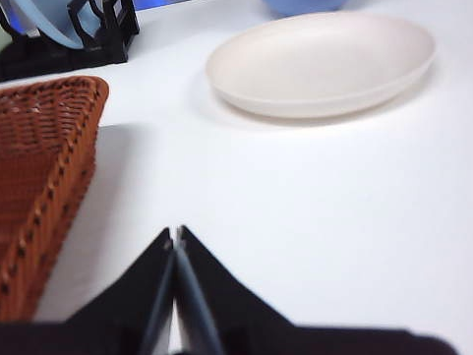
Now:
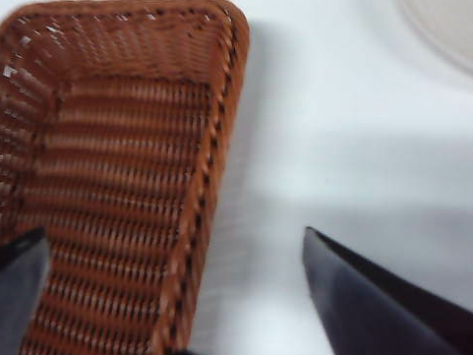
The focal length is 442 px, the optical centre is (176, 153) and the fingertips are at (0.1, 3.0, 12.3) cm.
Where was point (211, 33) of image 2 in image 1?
[80, 99]
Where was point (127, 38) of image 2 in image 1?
[12, 118]
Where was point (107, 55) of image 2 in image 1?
out of view
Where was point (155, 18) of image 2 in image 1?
[38, 95]
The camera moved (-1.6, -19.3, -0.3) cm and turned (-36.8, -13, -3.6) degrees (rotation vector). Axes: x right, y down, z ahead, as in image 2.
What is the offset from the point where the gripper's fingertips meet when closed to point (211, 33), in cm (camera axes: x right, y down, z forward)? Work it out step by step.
In image 1: (80, 99)
Lens distortion: small
With the camera's turn undone = (80, 99) rotated by (36.8, 13, 3.6) degrees = (186, -270)
Parallax in y = -270 − 33 = -303 px
Pixels from centre = -270 − 153 = -423 px
Depth = (focal length × move down − pixels from centre × move ahead) / parallax = (442 × (-19.3) − (-423) × (-0.3)) / (-303) = (-8530.6 − 126.9) / (-303) = -8657.5 / (-303) = 28.6 cm
Right of the camera = (x − centre x) × depth / focal length = (211 − 176) × 28.6 / 442 = 2.3 cm
Down from the camera = (y − centre y) × depth / focal length = (33 − 153) × 28.6 / 442 = -7.8 cm
From the fingertips = (right, down, depth) − fingertips = (2.3, -7.8, 28.6) − (0.1, 3.0, 12.3) = (2.2, -10.8, 16.3) cm
Between the fingers? no
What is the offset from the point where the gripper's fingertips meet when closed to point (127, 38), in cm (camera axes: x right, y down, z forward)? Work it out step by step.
In image 1: (12, 118)
Lens distortion: small
With the camera's turn undone = (12, 118) rotated by (36.8, 13, 3.6) degrees = (102, -232)
Parallax in y = -232 − 38 = -270 px
Pixels from centre = -232 − 153 = -385 px
Depth = (focal length × move down − pixels from centre × move ahead) / parallax = (442 × (-19.3) − (-385) × (-0.3)) / (-270) = (-8530.6 − 115.5) / (-270) = -8646.1 / (-270) = 32.0 cm
Right of the camera = (x − centre x) × depth / focal length = (127 − 176) × 32.0 / 442 = -3.5 cm
Down from the camera = (y − centre y) × depth / focal length = (38 − 153) × 32.0 / 442 = -8.3 cm
From the fingertips = (right, down, depth) − fingertips = (-3.5, -8.3, 32.0) − (0.1, 3.0, 12.3) = (-3.6, -11.3, 19.7) cm
Between the fingers? no
